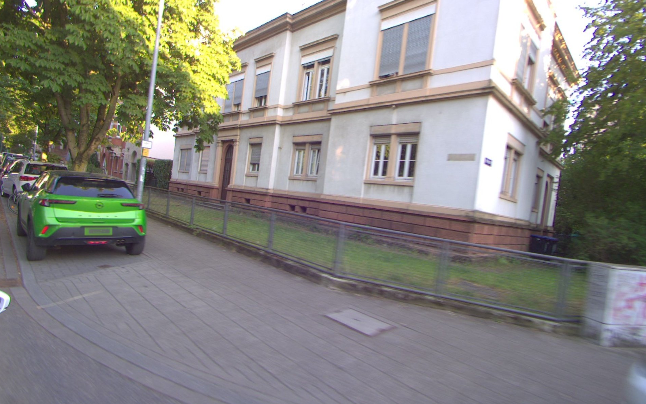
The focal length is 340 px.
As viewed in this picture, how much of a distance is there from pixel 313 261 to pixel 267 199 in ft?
34.1

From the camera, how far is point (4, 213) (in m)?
10.0

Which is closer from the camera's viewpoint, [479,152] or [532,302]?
[532,302]

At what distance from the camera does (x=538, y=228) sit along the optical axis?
53.2ft

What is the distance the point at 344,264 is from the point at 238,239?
10.8ft

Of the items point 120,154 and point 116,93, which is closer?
point 116,93

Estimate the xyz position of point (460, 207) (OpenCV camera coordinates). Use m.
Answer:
(3.98, 0.15, 9.72)

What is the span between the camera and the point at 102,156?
43784 mm

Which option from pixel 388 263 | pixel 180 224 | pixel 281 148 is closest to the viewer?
pixel 388 263

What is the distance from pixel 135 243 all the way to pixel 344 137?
858 centimetres

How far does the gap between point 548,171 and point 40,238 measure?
787 inches

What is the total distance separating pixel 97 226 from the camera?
5.86 meters

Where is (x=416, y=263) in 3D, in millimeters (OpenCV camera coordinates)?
(2219, 1420, 7945)

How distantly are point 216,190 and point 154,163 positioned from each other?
11209 mm

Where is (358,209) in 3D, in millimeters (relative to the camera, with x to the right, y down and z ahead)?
(1291, 249, 12233)

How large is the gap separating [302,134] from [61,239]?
11.5 m

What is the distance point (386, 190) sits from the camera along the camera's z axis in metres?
11.7

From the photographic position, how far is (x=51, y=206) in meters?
5.55

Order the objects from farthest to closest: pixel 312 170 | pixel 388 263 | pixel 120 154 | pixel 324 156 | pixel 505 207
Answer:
pixel 120 154 > pixel 312 170 > pixel 324 156 > pixel 505 207 > pixel 388 263

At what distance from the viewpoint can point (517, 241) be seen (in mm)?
12210

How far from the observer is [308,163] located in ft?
51.4

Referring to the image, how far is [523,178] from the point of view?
1220 cm

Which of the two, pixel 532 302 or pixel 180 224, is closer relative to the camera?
pixel 532 302
